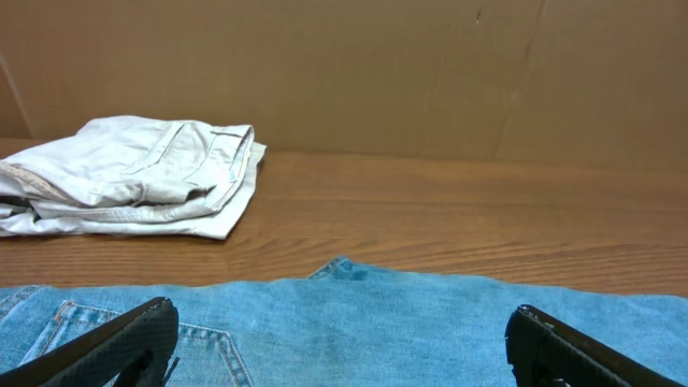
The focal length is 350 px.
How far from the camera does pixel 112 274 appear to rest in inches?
12.90

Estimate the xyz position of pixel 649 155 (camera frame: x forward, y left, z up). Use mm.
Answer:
(684, -604, 78)

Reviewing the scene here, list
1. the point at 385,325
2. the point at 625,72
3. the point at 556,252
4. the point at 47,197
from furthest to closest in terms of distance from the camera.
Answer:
the point at 625,72, the point at 556,252, the point at 47,197, the point at 385,325

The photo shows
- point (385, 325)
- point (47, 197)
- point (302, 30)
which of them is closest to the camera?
point (385, 325)

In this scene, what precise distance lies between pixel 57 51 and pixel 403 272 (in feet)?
1.969

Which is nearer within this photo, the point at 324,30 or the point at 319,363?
the point at 319,363

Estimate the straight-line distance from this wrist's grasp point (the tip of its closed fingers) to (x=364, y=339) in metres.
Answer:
0.212

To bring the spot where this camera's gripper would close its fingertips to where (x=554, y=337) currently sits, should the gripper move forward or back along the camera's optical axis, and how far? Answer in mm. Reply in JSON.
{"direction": "back", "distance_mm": 20}

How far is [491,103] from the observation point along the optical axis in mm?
607

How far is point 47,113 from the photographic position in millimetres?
568

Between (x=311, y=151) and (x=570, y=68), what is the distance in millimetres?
464

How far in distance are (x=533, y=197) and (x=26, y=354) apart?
2.012ft

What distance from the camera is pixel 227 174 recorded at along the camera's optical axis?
468 millimetres

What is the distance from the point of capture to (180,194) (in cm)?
38.9

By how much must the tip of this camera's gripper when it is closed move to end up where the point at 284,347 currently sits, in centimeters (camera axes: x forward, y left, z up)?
(18.0, 4.7, -8.7)

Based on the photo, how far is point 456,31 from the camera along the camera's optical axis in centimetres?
54.2

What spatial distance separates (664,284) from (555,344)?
1.486 feet

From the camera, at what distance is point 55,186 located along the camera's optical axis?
0.363m

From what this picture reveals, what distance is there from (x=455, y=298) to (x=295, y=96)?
1.327 feet

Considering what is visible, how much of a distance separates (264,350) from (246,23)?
459 mm

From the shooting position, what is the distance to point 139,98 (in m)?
0.565

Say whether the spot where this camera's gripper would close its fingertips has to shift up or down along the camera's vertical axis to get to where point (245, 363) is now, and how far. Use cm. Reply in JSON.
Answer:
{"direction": "down", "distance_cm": 9.3}

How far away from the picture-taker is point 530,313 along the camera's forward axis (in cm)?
8.6

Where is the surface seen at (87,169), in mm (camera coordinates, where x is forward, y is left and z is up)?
(438, 326, 32)

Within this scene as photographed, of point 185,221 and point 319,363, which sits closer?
point 319,363

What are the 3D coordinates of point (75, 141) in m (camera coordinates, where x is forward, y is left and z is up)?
(0.491, 0.383, 0.076)
